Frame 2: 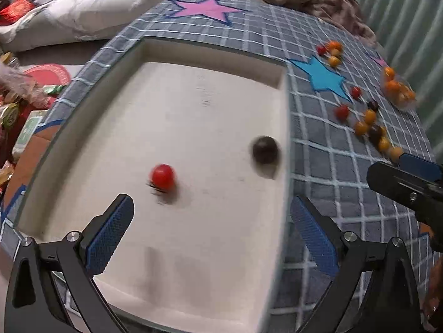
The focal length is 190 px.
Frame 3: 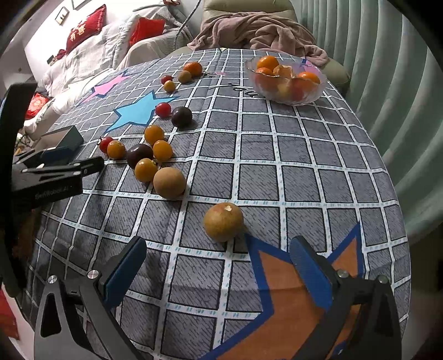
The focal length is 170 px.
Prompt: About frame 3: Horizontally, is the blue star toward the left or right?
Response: left

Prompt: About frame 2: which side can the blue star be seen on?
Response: right

